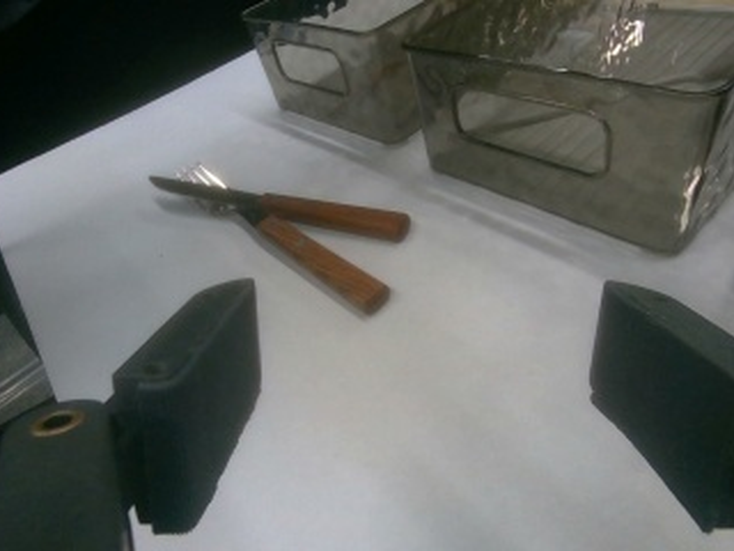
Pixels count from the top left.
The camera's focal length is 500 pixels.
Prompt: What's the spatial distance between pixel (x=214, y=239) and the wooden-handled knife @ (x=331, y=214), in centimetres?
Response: My estimate is 8.0 cm.

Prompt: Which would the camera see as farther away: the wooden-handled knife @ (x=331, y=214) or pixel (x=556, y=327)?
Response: Farther: the wooden-handled knife @ (x=331, y=214)

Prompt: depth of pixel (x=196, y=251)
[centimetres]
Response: I'd estimate 30.5 cm.

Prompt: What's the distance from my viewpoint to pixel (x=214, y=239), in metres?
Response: The camera is 0.310 m from pixel (x=214, y=239).

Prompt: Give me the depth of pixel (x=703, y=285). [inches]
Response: Pixel (x=703, y=285) sits about 7.8 in away.

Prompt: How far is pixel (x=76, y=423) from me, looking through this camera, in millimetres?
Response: Approximately 63 mm.

